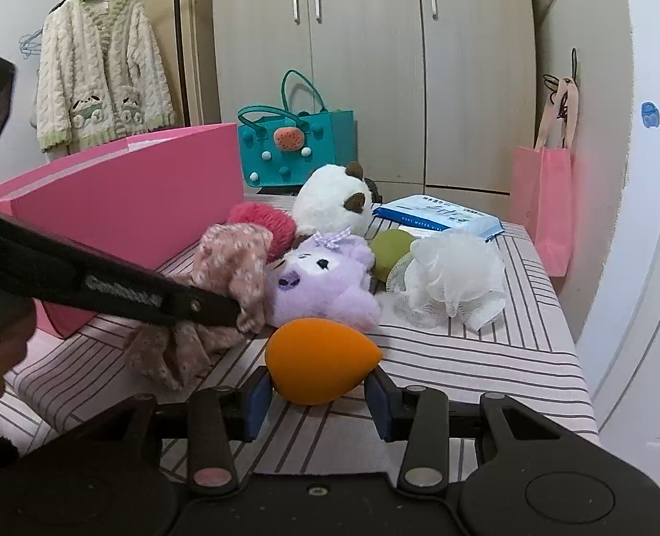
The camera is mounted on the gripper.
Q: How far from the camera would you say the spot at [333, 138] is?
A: approx. 910 mm
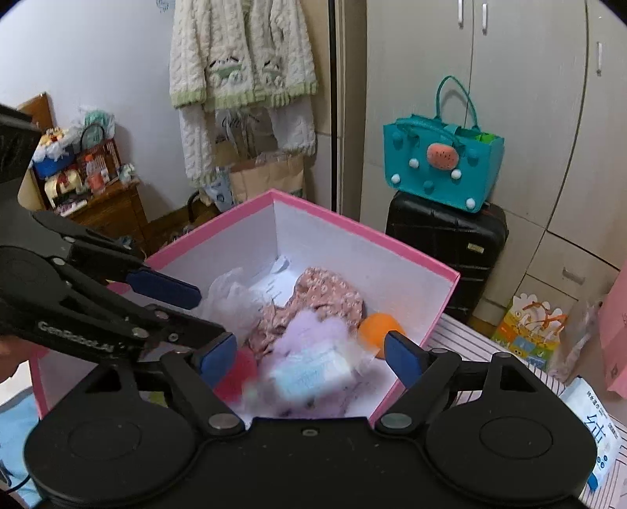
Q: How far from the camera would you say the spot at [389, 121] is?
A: approx. 850 mm
